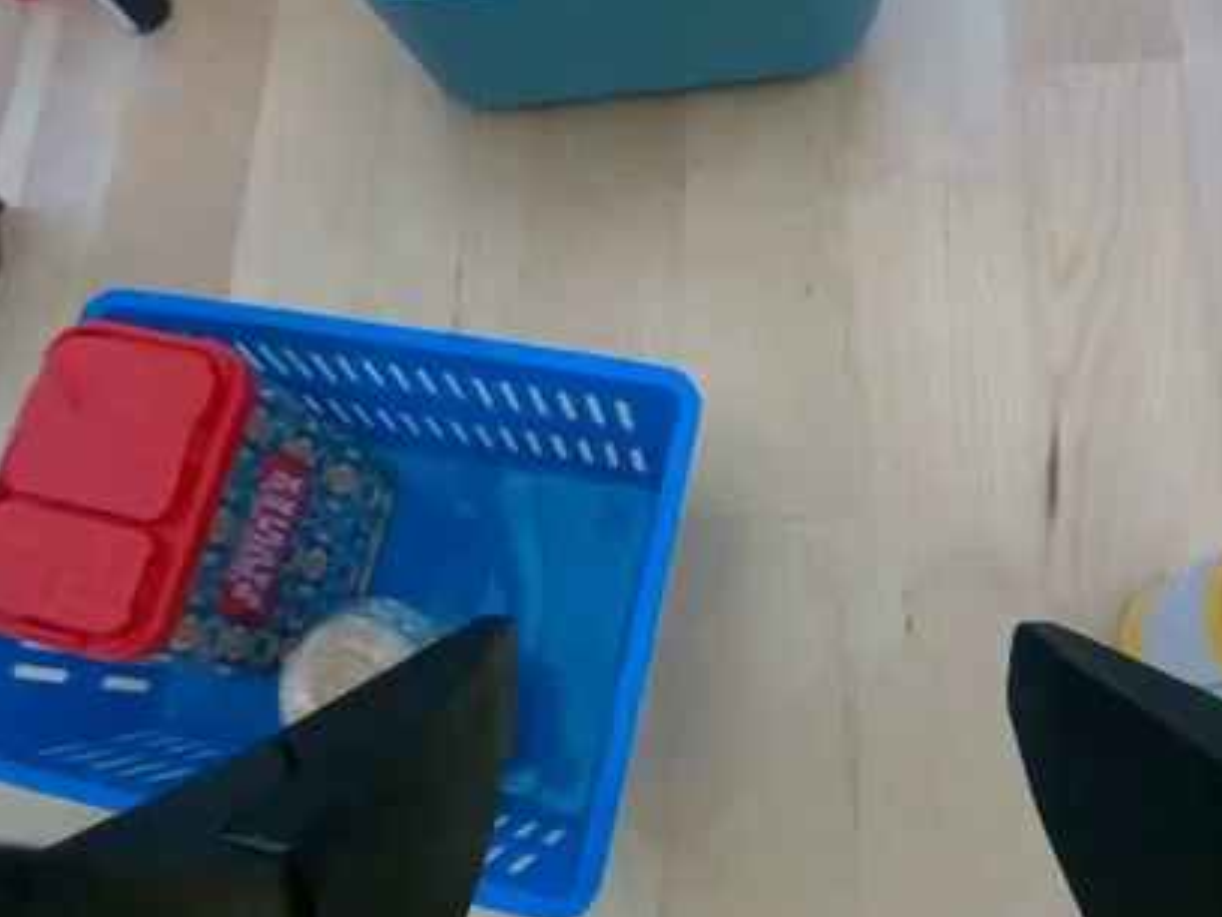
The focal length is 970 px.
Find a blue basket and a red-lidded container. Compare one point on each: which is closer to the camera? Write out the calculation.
Blue basket: at (531, 436), depth ≈ 24.4 cm
Red-lidded container: at (112, 471), depth ≈ 18.9 cm
Depths: 18.9 < 24.4
Closer to the camera: red-lidded container
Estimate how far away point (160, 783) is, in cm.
20.9
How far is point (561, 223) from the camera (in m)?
0.29
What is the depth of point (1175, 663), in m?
0.20
